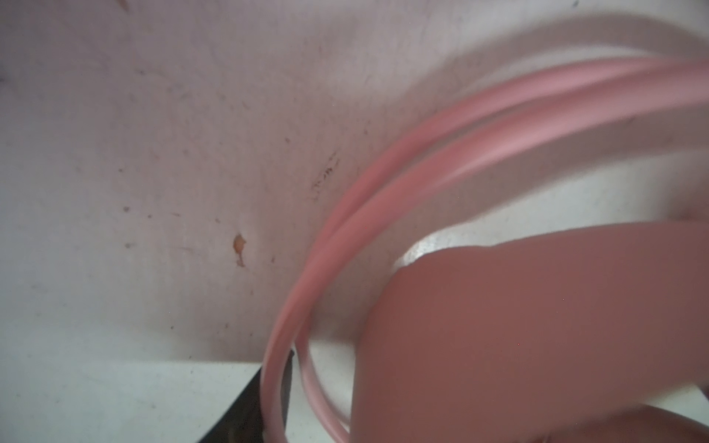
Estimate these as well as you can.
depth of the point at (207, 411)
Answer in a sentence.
The distance from the camera to the point at (207, 411) is 10.4 cm.
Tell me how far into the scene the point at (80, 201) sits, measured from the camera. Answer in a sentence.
The camera sees the point at (80, 201) at a depth of 6.8 cm.
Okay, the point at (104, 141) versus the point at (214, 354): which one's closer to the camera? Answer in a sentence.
Out of the point at (104, 141) and the point at (214, 354), closest to the camera is the point at (104, 141).
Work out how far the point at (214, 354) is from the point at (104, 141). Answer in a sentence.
The straight-line distance between the point at (214, 354) and the point at (104, 141) is 7.4 cm.
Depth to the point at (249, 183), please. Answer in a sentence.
The point at (249, 183) appears at a camera distance of 7.1 cm.
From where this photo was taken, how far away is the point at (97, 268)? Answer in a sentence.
The point at (97, 268) lies at roughly 7.6 cm from the camera.
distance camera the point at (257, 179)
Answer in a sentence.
The photo places the point at (257, 179) at a depth of 7.1 cm.
